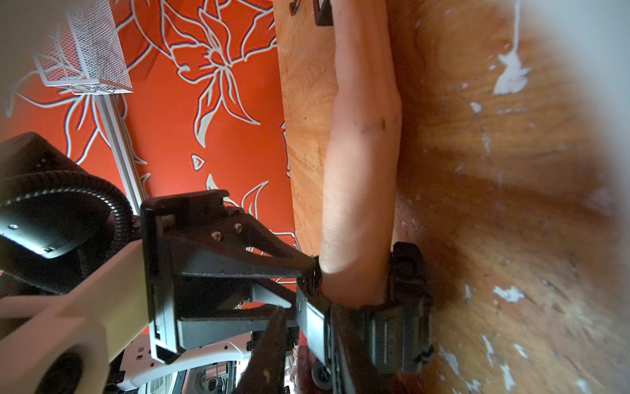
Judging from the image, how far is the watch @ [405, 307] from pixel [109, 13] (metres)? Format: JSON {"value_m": 0.725}
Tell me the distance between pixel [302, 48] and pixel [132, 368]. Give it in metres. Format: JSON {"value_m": 0.520}
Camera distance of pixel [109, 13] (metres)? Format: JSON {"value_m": 0.472}
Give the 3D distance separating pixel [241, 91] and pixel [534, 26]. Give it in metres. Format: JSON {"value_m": 0.632}
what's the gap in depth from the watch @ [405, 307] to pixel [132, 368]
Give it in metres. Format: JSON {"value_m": 0.234}
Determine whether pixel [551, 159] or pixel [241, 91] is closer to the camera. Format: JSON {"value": "pixel [551, 159]"}
